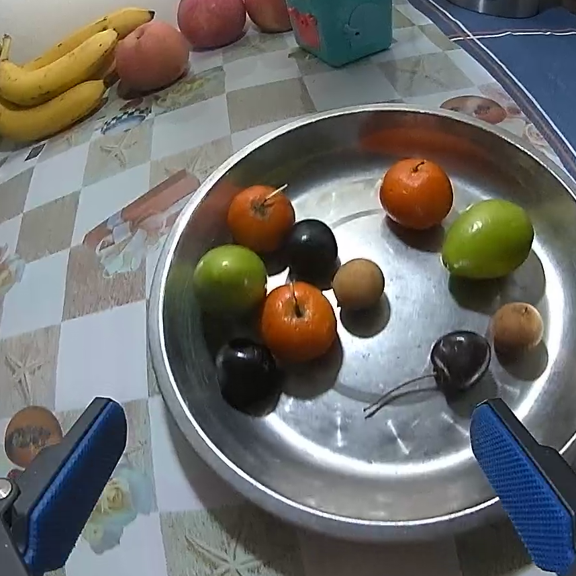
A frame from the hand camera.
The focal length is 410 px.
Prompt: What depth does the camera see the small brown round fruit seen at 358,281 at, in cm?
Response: Looks like 19 cm.

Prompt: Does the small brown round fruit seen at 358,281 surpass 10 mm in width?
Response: yep

